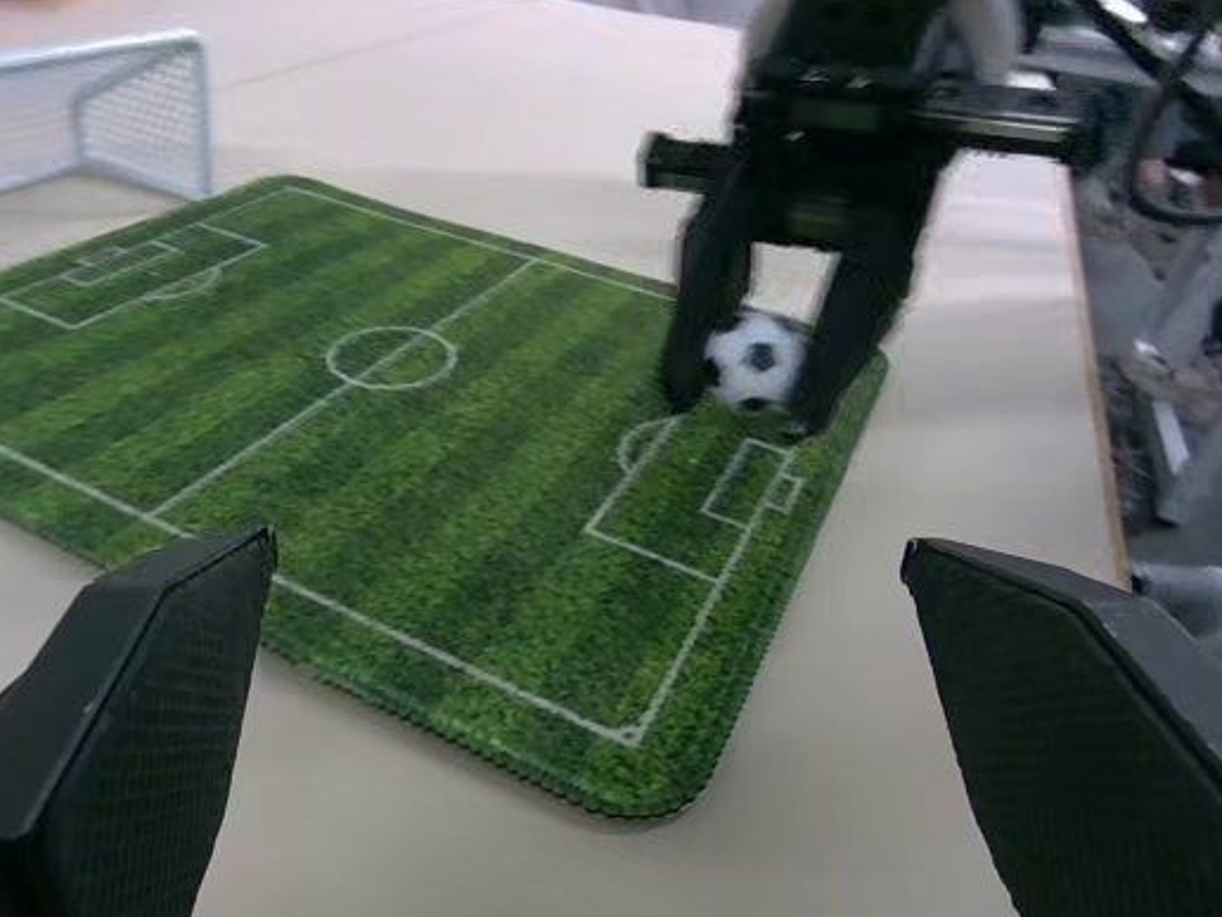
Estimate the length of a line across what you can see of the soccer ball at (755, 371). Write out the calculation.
Actual size ≈ 2.3 cm
Edges: (755, 313), (755, 411)
Apparent size = 411 - 313 = 98 px
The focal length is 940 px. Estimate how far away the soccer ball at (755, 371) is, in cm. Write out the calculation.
Depth = focal length · actual size / apparent size = 940 · 2.3 / 98 = 22.1 cm
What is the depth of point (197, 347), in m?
0.25
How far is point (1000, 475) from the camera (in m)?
0.24
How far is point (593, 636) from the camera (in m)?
0.17
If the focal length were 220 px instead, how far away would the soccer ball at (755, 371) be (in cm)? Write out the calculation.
Depth = focal length · actual size / apparent size = 220 · 2.3 / 98 = 5.2 cm
